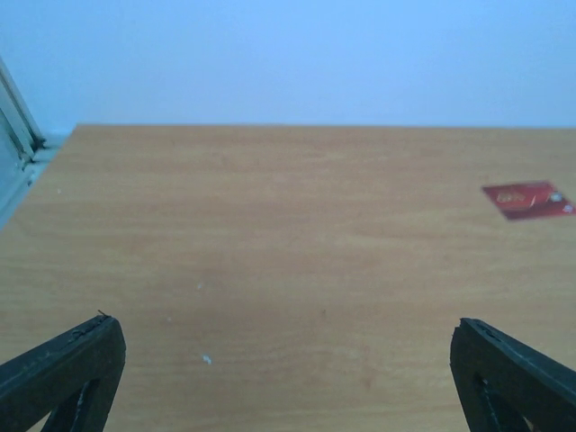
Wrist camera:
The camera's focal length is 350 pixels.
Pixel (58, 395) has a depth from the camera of 7 cm.
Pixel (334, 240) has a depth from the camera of 32 cm.
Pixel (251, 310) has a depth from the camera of 27 cm.
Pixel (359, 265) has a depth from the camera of 30 cm.
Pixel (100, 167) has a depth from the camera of 39 cm.
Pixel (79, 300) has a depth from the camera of 27 cm.
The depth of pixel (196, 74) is 42 cm.
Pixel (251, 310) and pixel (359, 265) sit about 10 cm from each other.
